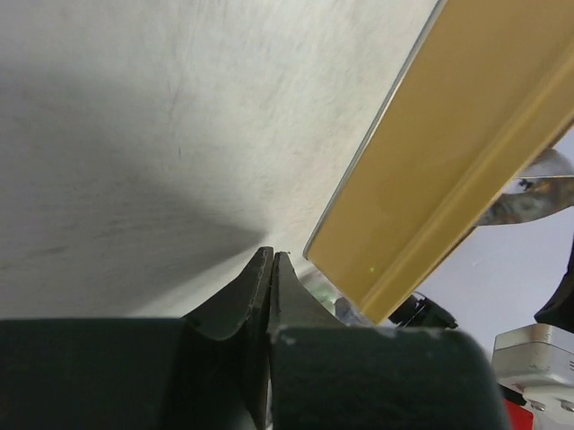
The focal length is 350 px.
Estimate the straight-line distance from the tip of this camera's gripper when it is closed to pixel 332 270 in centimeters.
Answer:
6.7

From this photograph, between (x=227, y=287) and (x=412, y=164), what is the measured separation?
103 mm

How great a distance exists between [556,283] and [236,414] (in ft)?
2.92

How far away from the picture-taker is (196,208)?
10.8 centimetres

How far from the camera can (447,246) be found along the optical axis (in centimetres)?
15.7

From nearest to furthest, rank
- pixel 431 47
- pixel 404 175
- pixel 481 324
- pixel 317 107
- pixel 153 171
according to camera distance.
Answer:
pixel 153 171
pixel 317 107
pixel 431 47
pixel 404 175
pixel 481 324

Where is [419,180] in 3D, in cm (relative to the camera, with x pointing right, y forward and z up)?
(6.0, 15.8, 1.7)

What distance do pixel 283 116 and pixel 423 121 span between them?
0.243 ft

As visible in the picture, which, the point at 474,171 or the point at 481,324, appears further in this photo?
the point at 481,324

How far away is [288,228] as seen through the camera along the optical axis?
0.556 feet

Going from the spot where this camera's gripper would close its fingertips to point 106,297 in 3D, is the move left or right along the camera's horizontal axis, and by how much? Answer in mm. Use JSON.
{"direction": "left", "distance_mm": 50}

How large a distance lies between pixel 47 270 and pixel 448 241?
14.9cm

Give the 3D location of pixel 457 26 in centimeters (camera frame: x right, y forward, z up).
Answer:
(6.5, 13.2, 7.3)

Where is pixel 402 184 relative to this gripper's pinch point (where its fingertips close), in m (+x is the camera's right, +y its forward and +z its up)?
(0.059, 0.014, 0.033)

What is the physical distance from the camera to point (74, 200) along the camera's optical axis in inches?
2.98

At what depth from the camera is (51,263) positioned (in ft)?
0.27

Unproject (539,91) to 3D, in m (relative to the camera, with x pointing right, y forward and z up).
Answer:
(0.089, 0.121, 0.044)

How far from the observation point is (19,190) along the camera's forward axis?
66 mm

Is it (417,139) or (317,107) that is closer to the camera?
(317,107)

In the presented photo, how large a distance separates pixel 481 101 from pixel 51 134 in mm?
140

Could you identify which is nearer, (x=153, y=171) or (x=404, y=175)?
(x=153, y=171)

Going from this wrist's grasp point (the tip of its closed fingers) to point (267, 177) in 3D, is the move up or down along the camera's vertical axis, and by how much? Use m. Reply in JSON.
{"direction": "up", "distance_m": 0.032}

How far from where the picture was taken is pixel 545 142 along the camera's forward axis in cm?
12.4

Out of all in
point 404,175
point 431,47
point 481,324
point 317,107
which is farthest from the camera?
point 481,324

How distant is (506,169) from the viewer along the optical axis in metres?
0.13

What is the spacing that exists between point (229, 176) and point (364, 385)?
0.285ft

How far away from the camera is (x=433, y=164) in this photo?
0.15 meters
